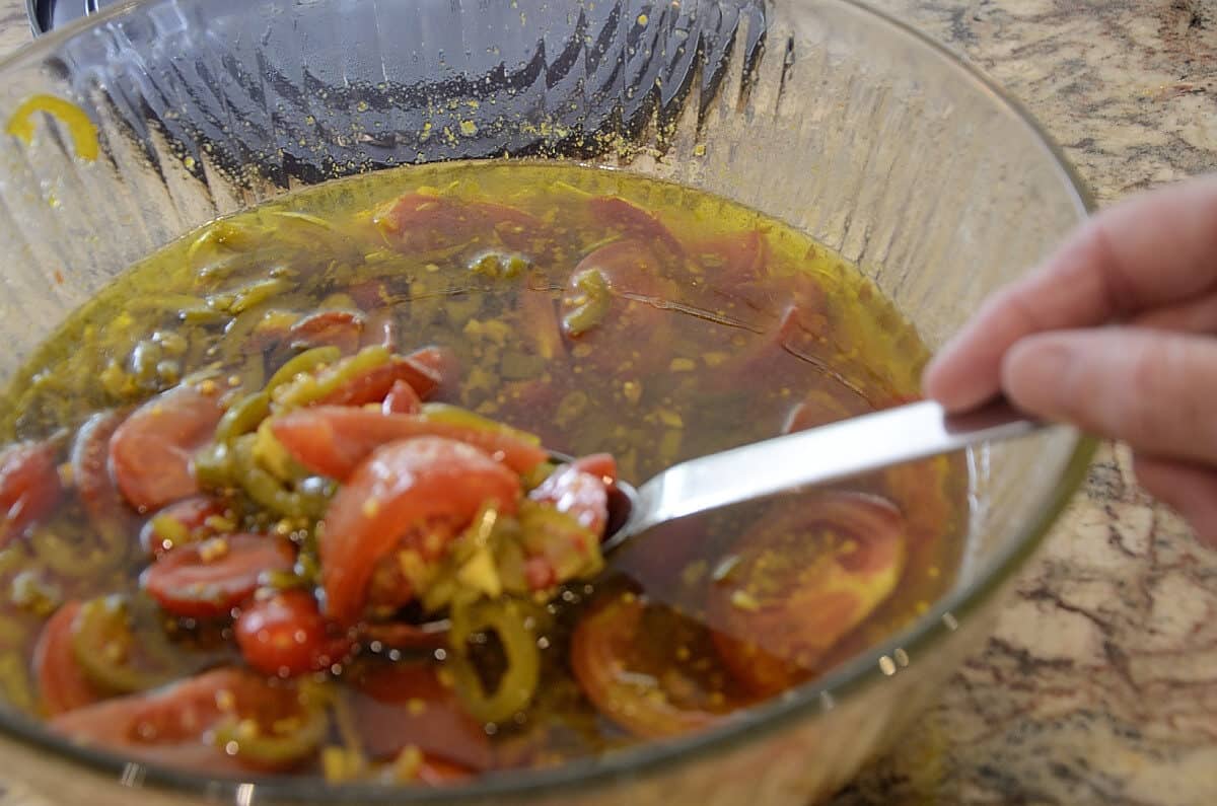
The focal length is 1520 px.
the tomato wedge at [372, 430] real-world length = 64mm
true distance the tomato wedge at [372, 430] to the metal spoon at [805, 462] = 100mm
